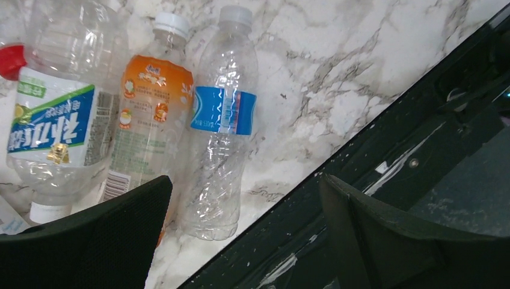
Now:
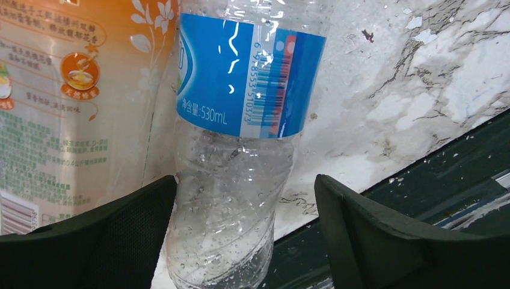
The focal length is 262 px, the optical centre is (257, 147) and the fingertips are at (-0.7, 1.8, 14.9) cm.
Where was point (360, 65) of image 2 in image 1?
[282, 110]
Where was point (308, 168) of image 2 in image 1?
[265, 169]
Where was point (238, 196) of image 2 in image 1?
[218, 165]
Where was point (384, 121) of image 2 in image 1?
[302, 138]
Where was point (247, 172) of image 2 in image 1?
[222, 150]
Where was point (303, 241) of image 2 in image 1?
[270, 223]
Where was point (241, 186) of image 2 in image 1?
[219, 159]
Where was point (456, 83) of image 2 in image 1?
[333, 116]
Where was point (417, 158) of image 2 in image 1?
[326, 159]
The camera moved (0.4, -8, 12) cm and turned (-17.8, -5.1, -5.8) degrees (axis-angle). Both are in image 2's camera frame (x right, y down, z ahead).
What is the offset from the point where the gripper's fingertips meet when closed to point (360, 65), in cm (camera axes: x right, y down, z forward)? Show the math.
In image 1: (282, 110)
Lens distortion: small
Corrected for the turn = (282, 110) rotated by (17.8, 5.1, 5.8) degrees = (318, 23)
Parallax in x = 318 - 360 = -42 px
Pixels from centre = 318 - 257 = 61 px
Depth = (focal length × move right - pixels from centre × move ahead) / parallax = (262 × 0.4 - 61 × 12) / (-42) = (104.8 - 732) / (-42) = -627.2 / (-42) = 14.9 cm
Right of the camera = (x - centre x) × depth / focal length = (360 - 257) × 14.9 / 262 = 5.9 cm
Down from the camera = (y - centre y) × depth / focal length = (65 - 147) × 14.9 / 262 = -4.7 cm
Offset = (right, down, depth) - fingertips = (5.9, -4.7, 14.9) - (-0.7, 1.8, 14.9) = (6.6, -6.5, 0.0) cm
Between the fingers? no
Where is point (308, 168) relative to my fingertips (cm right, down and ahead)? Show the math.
In image 1: (265, 169)
Lens distortion: small
Corrected for the turn = (265, 169) rotated by (17.8, 5.1, 5.8) degrees = (291, 88)
Parallax in y = 88 - 168 = -80 px
Pixels from centre = 88 - 147 = -59 px
Depth = (focal length × move down - pixels from centre × move ahead) / parallax = (262 × (-8) - (-59) × 12) / (-80) = (-2096 - (-708)) / (-80) = -1388 / (-80) = 17.4 cm
Right of the camera = (x - centre x) × depth / focal length = (308 - 257) × 17.4 / 262 = 3.4 cm
Down from the camera = (y - centre y) × depth / focal length = (168 - 147) × 17.4 / 262 = 1.4 cm
Offset = (right, down, depth) - fingertips = (3.4, 1.4, 17.4) - (-0.7, 1.8, 14.9) = (4.1, -0.4, 2.5) cm
Between the fingers? no
